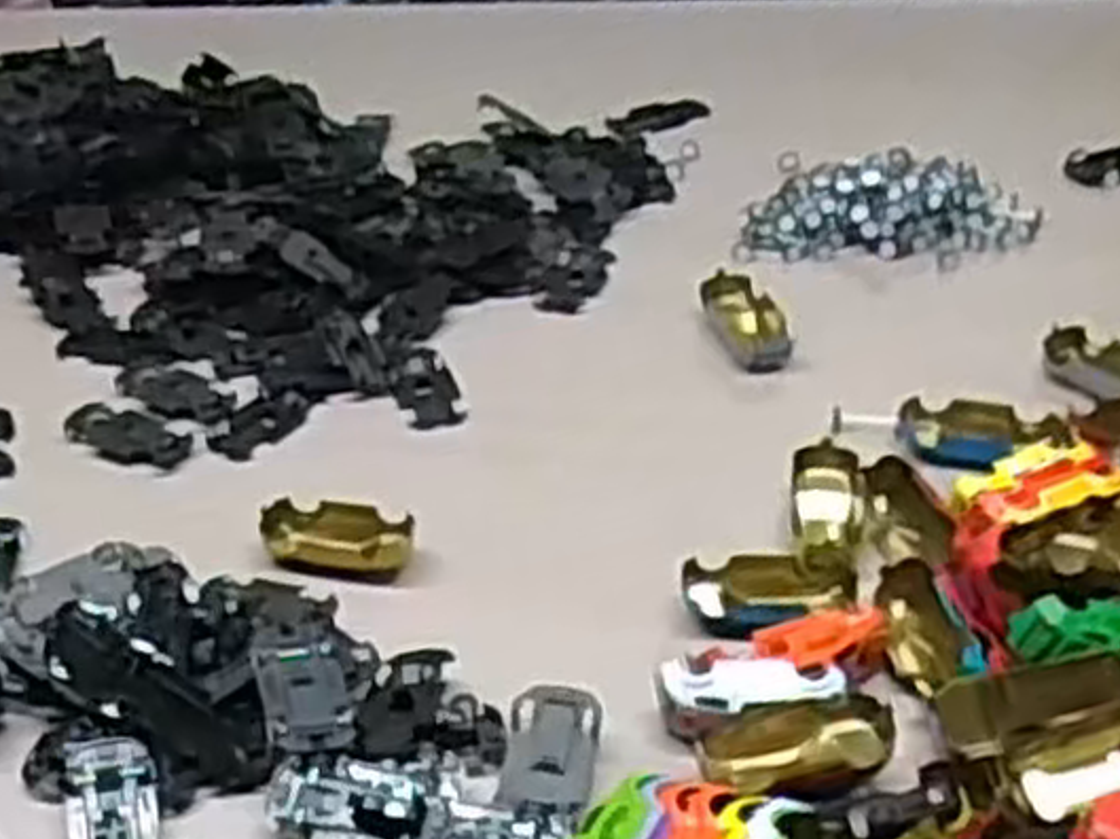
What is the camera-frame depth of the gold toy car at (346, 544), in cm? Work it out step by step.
Opposite edges: (258, 527), (414, 549)
Physical size across the view: about 6.6 cm
Size in pixels = sqrt((414 - 258)^2 + (549 - 527)^2) = 158 px
Focal length: about 1560 px
Distance = focal length * physical size / size in pixels = 1560 * 6.6 / 158 = 65.2 cm
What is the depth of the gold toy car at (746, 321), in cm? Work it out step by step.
Opposite edges: (715, 272), (780, 370)
Physical size across the view: about 5.7 cm
Size in pixels = sqrt((780 - 715)^2 + (370 - 272)^2) = 118 px
Distance = focal length * physical size / size in pixels = 1560 * 5.7 / 118 = 75.4 cm
